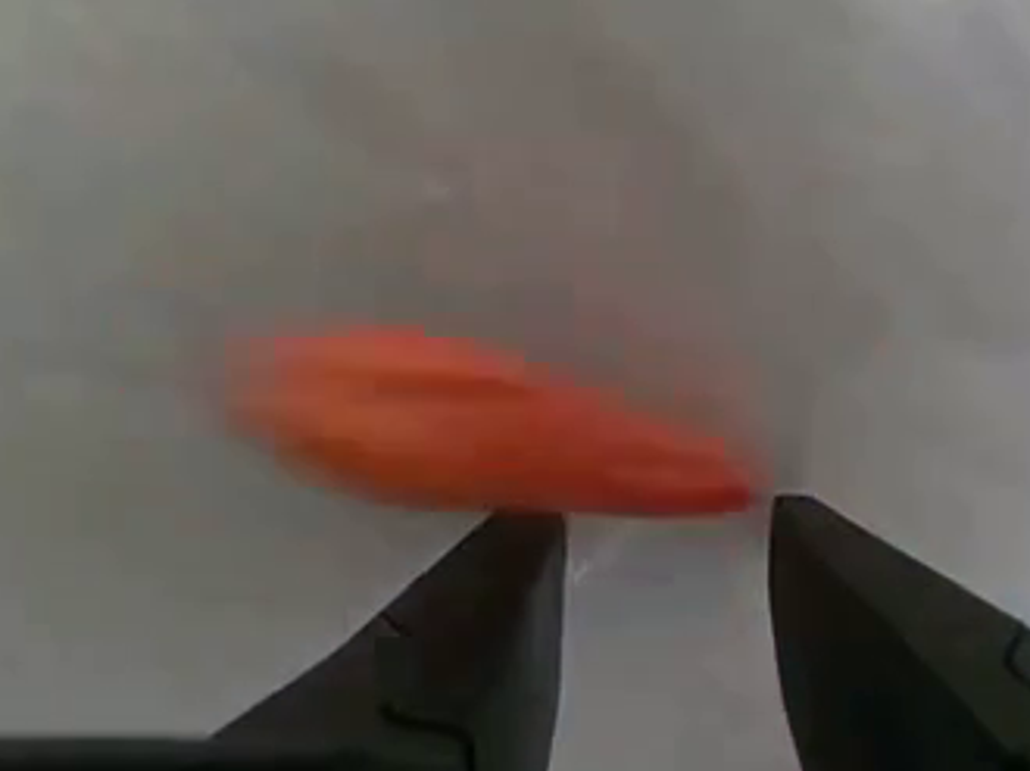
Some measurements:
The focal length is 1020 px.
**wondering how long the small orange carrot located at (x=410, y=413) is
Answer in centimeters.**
6 cm

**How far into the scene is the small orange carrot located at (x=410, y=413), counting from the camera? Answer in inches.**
4 in

